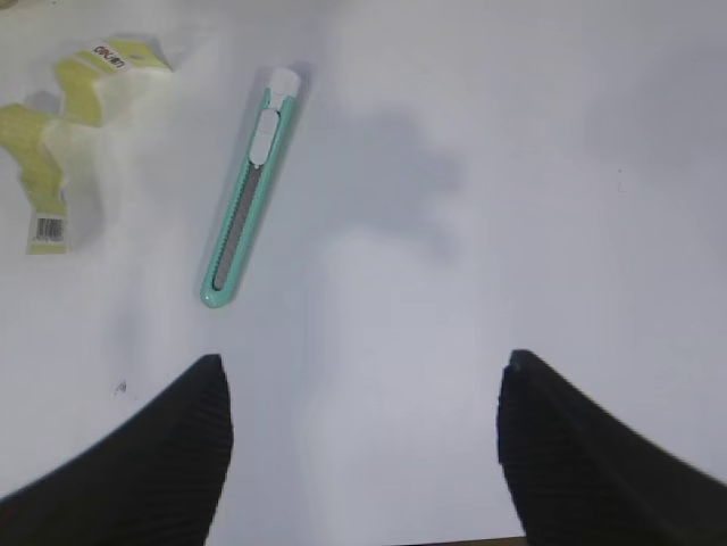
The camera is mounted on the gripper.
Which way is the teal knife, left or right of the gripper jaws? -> Left.
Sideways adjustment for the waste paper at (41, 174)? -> Left: 154 mm.
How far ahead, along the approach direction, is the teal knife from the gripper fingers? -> 170 mm.
